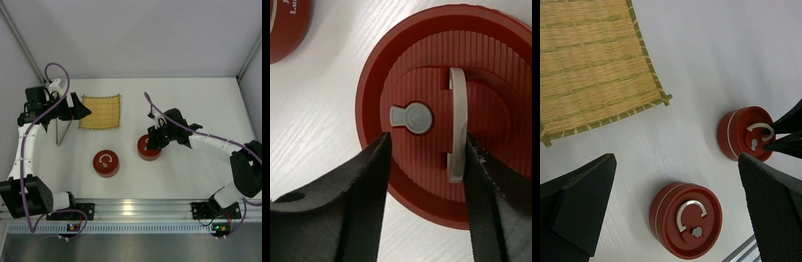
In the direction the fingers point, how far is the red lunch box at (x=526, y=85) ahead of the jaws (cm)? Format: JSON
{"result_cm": 1.5}
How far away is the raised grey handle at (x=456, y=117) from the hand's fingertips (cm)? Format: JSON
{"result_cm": 2.4}
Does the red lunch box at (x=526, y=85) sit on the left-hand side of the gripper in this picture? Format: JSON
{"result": false}
